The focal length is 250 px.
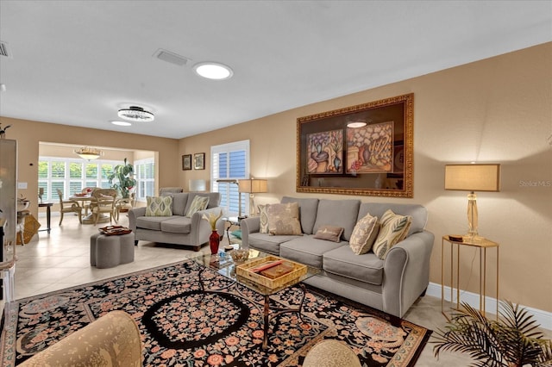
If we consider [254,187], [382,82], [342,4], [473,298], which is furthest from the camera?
[254,187]

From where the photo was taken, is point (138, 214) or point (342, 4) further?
point (138, 214)

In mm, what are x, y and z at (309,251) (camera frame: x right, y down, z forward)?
(356, 726, 2727)

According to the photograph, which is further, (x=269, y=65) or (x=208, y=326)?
(x=269, y=65)

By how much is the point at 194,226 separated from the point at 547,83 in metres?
4.59

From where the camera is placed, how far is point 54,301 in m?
2.52

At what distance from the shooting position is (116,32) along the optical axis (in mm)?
2160

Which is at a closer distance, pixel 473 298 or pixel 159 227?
pixel 473 298

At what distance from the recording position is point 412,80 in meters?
2.99

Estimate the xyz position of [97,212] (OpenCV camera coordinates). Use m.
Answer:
(-4.72, 0.76, 6.71)

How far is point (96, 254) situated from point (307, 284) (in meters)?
2.86

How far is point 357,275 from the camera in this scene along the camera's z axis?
2.33m

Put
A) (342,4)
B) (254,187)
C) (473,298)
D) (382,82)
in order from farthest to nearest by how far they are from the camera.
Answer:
(254,187)
(382,82)
(473,298)
(342,4)

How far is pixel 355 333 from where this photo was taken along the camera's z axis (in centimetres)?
204

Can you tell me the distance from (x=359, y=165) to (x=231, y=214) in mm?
3141

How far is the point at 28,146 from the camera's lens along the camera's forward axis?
5105mm

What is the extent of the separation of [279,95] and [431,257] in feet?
9.28

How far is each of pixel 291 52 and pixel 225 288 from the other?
260 centimetres

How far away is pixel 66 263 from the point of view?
12.0 feet

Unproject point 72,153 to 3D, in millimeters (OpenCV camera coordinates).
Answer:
(-6981, -1023, 8734)

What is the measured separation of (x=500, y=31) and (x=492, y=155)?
1081 mm

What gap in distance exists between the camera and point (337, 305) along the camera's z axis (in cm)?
248

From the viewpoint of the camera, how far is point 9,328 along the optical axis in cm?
208
